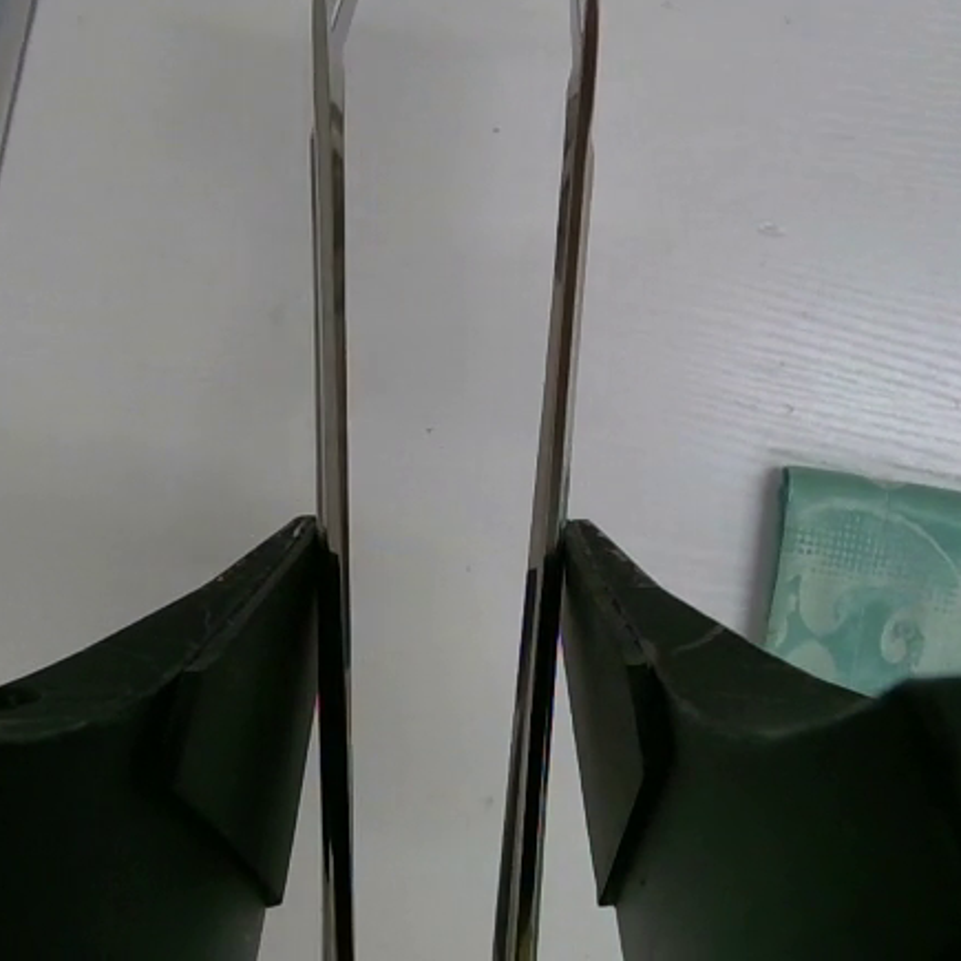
Input: For alignment with the green placemat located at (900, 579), what lateral step should the arm take? (Unit: centimeters) No need to be exact. Write numbers in words.
Output: Thirteen centimetres right
Input: What is the projected distance from the fingertips to the green placemat along the approach direction? (Unit: centimeters) No need to be exact. Write numbers in words.
Output: Four centimetres
